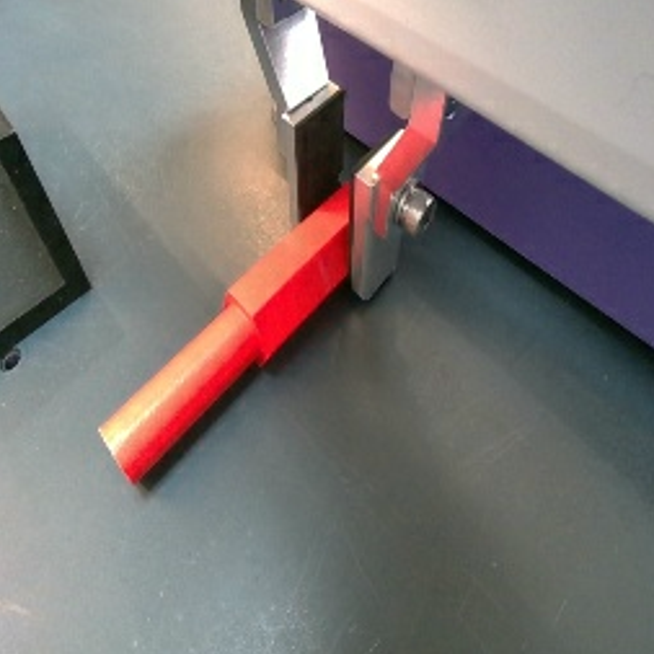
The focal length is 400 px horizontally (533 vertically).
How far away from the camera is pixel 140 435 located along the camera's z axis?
0.378 feet

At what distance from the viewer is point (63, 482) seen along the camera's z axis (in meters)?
0.113

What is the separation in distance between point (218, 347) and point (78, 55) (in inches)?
7.77

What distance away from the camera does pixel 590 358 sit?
0.135 m

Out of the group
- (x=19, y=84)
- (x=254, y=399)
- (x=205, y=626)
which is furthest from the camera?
(x=19, y=84)

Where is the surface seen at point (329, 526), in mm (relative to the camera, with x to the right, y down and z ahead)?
(1, 40, 109)

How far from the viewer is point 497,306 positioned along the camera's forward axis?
145 millimetres

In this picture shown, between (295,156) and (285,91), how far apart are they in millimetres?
16

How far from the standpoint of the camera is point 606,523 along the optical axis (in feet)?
0.359

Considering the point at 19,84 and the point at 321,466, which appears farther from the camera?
the point at 19,84

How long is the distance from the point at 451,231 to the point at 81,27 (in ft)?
0.817

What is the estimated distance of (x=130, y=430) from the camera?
0.115 m

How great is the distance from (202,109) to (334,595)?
7.17 inches

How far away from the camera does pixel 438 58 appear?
72mm

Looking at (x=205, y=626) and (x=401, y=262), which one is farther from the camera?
(x=401, y=262)

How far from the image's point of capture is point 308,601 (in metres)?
0.100

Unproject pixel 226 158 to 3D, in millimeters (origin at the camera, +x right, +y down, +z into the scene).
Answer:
(-47, -58, 185)

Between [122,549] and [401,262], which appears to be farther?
[401,262]

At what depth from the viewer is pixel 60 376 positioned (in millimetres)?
130

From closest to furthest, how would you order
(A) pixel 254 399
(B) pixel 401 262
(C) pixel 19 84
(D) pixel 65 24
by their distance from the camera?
(A) pixel 254 399 → (B) pixel 401 262 → (C) pixel 19 84 → (D) pixel 65 24

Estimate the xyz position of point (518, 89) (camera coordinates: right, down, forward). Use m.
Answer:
(0.030, -0.028, 0.064)

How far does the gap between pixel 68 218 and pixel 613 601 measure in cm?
20.9
